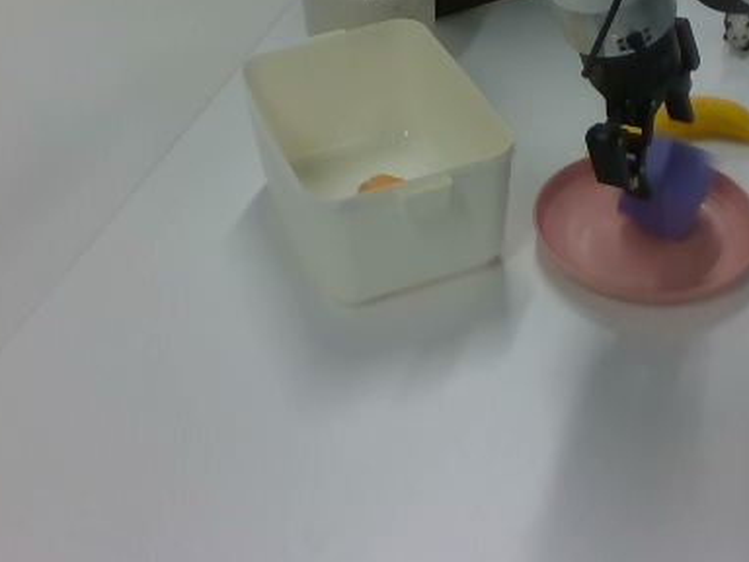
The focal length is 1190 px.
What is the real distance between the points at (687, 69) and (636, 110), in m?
0.098
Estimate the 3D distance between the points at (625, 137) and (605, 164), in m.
0.037
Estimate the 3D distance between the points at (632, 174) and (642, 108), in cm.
5.7
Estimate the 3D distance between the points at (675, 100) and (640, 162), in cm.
8.6
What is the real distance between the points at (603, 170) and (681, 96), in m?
0.110
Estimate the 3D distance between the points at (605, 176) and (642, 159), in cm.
3.3
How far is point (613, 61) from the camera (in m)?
0.883
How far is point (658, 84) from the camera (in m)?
0.902
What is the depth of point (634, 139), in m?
0.954
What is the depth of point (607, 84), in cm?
90.6
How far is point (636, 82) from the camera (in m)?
0.896
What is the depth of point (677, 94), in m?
1.003
